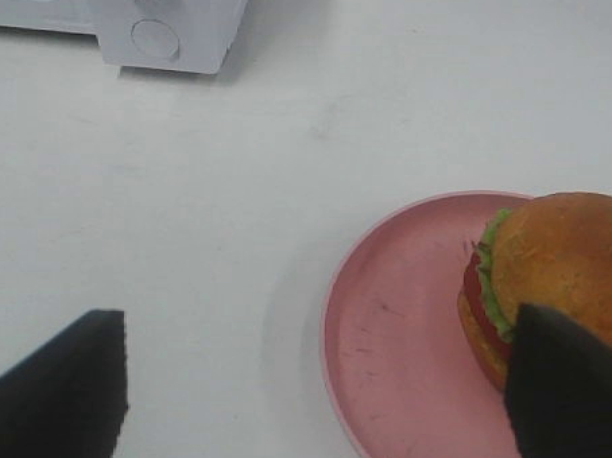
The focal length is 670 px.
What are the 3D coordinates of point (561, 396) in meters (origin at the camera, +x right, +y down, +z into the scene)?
(0.038, 0.025, 0.101)

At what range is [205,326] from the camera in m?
0.406

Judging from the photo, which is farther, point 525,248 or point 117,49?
point 117,49

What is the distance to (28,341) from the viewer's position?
1.312ft

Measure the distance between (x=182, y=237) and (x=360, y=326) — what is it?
13.3cm

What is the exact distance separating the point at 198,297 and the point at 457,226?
0.561ft

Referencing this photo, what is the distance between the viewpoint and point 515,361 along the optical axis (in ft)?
0.393

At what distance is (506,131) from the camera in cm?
50.9

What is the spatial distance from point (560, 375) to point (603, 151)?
1.454ft

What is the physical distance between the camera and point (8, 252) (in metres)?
0.438

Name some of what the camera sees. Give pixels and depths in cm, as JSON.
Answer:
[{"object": "burger", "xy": [595, 290], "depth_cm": 30.5}]

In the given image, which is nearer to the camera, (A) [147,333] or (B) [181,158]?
(A) [147,333]

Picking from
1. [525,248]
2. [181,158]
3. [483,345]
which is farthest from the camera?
[181,158]

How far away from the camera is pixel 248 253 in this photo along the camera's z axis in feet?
1.434

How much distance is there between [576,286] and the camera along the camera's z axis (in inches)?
12.15

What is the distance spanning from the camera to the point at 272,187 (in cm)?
47.2

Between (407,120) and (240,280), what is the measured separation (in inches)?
7.46

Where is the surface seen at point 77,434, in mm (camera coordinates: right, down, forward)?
(-33, 29, 100)
